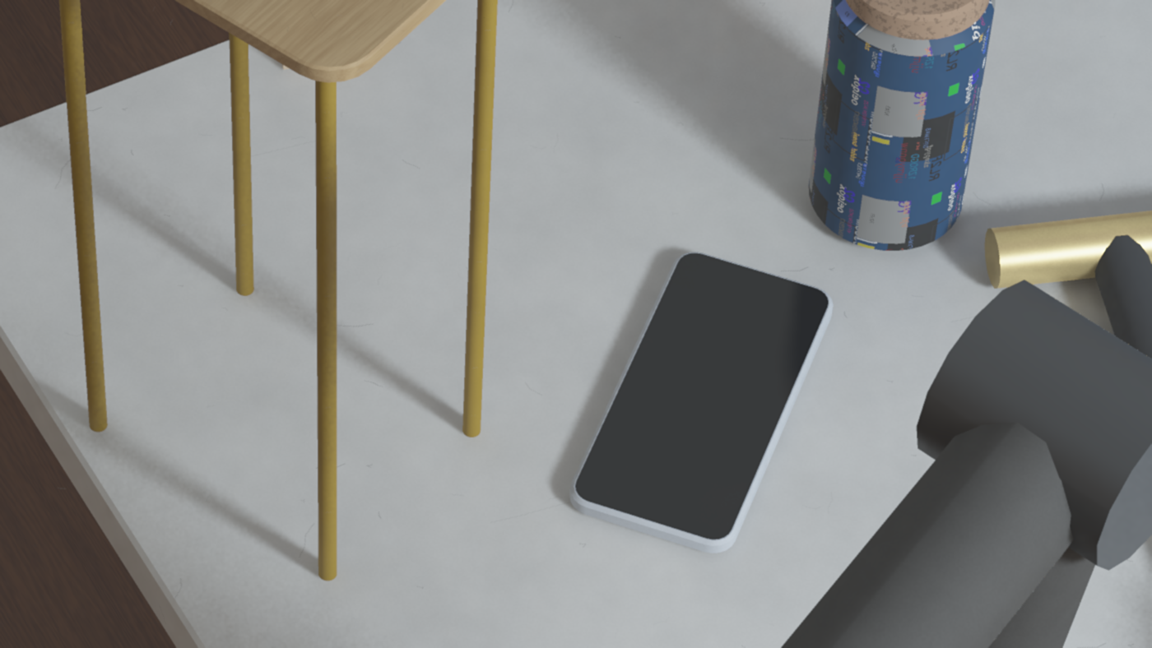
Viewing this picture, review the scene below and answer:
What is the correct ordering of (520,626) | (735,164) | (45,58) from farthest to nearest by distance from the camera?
(45,58) → (735,164) → (520,626)

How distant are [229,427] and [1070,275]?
37.1 centimetres

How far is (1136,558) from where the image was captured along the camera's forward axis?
182.3 cm

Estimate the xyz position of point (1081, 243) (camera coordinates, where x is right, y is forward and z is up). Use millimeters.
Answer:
(219, 1900, 35)

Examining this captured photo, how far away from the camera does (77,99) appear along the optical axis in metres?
1.685

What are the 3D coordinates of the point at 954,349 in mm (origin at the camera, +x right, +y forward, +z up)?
(121, 1404, -8)

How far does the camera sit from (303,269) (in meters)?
1.905

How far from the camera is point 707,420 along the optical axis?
185.0 cm

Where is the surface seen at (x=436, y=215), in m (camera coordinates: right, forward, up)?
(-0.061, 1.928, 0.048)

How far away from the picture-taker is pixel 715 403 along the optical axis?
1.856 meters

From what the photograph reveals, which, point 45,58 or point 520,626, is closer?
point 520,626

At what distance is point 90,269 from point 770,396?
11.77 inches

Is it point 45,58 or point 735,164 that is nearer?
point 735,164

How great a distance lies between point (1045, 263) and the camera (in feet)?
6.229

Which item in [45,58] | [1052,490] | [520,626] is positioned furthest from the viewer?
[45,58]

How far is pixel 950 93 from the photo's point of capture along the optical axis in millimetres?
1847

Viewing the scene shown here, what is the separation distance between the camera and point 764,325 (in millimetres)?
1885

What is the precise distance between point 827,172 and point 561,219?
12.0 cm

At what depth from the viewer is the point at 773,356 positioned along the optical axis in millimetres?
1874

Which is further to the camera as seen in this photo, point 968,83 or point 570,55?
point 570,55

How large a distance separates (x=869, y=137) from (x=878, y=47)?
5.5cm

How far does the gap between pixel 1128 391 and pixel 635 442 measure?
0.477 metres

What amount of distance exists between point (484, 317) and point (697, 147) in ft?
0.676
